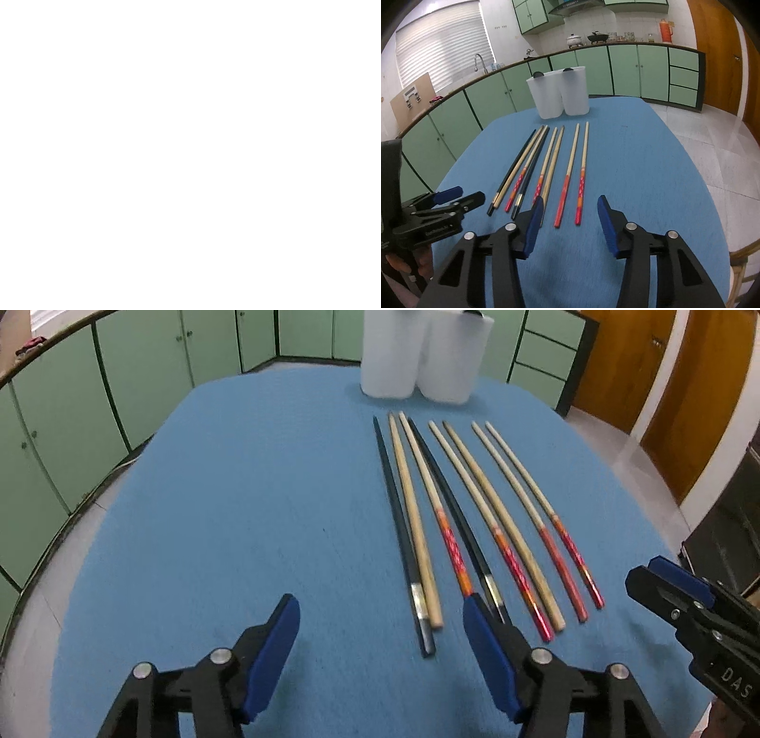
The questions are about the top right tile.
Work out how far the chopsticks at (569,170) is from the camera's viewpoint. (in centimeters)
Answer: 22.5 centimeters
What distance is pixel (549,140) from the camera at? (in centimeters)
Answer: 31.1 centimeters
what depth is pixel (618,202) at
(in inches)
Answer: 6.7 inches
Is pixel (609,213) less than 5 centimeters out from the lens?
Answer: no
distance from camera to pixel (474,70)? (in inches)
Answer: 54.5 inches
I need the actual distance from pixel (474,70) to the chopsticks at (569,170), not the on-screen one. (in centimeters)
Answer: 217.2 centimeters
